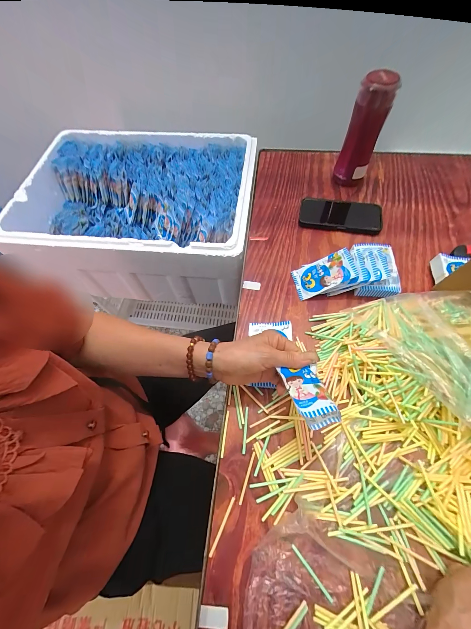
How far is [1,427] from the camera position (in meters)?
0.198

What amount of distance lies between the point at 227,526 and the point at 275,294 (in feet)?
1.132

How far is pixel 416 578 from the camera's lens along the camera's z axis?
0.865ft

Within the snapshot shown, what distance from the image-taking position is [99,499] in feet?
1.012

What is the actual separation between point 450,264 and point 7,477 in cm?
64.2

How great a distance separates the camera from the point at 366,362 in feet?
1.193

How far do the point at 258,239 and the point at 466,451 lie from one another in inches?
18.43

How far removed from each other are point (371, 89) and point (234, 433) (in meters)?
0.623

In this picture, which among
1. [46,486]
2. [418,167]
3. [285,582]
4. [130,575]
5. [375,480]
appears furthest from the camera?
[418,167]

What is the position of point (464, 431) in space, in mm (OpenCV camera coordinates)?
(287, 147, 303)

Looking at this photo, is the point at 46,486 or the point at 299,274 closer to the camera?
the point at 46,486

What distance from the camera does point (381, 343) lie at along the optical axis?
0.368 m

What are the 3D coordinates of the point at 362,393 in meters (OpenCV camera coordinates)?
(0.185, 0.115, 0.354)

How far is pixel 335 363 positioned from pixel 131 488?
1.151 feet

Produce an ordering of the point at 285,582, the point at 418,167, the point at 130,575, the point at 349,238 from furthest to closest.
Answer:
the point at 418,167 > the point at 349,238 > the point at 130,575 > the point at 285,582

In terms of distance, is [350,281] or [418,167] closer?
[350,281]

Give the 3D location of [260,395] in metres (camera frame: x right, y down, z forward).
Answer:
(0.037, 0.123, 0.373)

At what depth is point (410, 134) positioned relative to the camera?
27.72 inches

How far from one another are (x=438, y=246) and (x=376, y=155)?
30.9 centimetres

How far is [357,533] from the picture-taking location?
0.938 ft

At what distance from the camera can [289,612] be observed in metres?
0.263

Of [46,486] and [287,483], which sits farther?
[287,483]

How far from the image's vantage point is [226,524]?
0.301m
